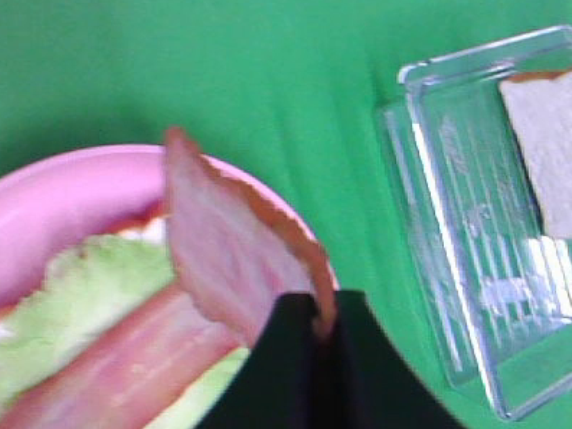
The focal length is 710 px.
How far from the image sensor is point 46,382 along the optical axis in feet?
0.97

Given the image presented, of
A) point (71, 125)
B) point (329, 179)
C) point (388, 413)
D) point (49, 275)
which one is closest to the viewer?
point (388, 413)

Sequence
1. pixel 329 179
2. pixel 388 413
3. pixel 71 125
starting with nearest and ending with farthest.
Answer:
1. pixel 388 413
2. pixel 71 125
3. pixel 329 179

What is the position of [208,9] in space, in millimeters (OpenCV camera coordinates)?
(-40, -105, 359)

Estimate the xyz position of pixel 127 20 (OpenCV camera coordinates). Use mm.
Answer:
(-76, -93, 341)

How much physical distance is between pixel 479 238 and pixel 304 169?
0.411 ft

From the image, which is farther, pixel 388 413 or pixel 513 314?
pixel 513 314

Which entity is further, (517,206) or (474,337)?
(517,206)

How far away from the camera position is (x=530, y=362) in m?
0.43

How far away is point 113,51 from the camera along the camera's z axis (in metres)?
0.34

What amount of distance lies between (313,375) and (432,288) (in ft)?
1.06

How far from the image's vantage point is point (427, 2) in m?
0.42

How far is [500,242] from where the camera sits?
0.44 meters

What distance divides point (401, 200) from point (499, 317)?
0.328 ft

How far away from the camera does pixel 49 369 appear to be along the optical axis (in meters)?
0.30

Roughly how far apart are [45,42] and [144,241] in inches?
4.00

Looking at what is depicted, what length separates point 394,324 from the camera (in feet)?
1.33

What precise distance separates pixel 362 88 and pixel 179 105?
10.9 centimetres

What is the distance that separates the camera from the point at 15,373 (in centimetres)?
29.1

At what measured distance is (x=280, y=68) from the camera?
0.38m

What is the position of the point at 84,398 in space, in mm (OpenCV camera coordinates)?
(-81, 73, 300)

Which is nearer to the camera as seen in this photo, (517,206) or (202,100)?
(202,100)

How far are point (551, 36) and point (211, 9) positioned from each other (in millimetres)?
201
